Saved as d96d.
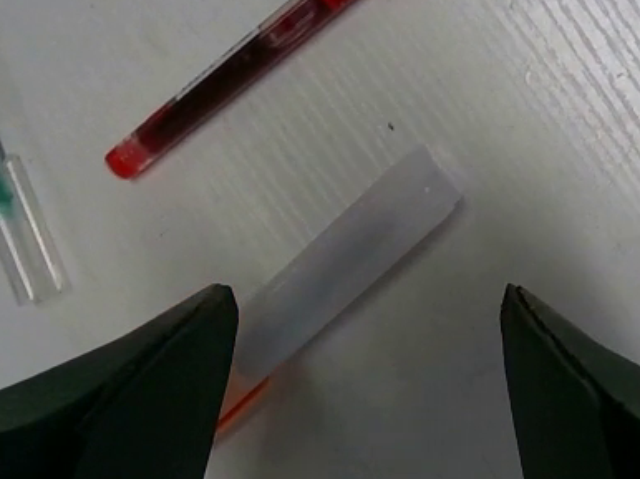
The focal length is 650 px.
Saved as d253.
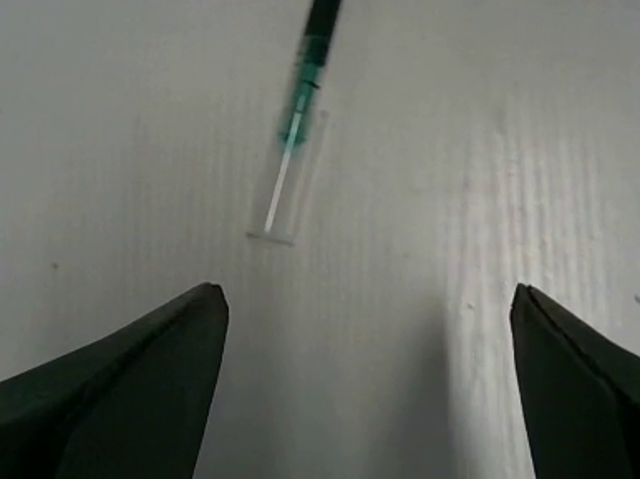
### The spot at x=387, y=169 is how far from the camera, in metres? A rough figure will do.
0.21 metres.

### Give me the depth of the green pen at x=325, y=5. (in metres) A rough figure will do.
0.21 metres.

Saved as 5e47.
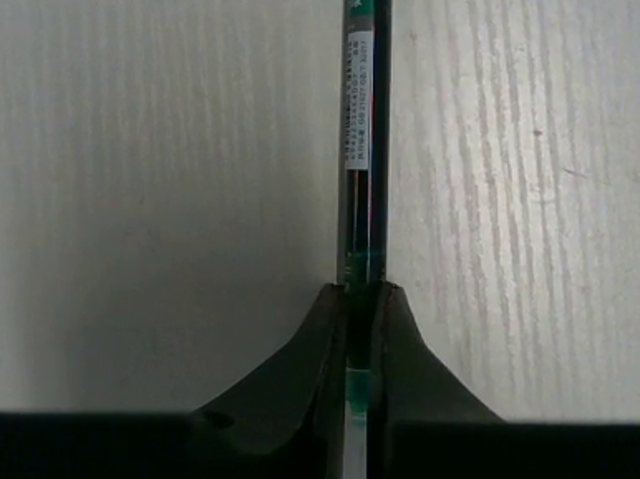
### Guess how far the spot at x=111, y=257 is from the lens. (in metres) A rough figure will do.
0.15 metres.

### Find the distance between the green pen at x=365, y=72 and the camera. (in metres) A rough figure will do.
0.14 metres.

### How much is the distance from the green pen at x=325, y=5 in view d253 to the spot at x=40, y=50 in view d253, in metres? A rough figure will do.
0.09 metres.

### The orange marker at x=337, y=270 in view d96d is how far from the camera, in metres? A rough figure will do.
0.18 metres.

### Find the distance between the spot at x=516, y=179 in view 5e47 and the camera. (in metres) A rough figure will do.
0.15 metres.

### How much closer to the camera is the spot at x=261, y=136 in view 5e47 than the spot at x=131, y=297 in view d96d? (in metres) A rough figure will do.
0.05 metres.

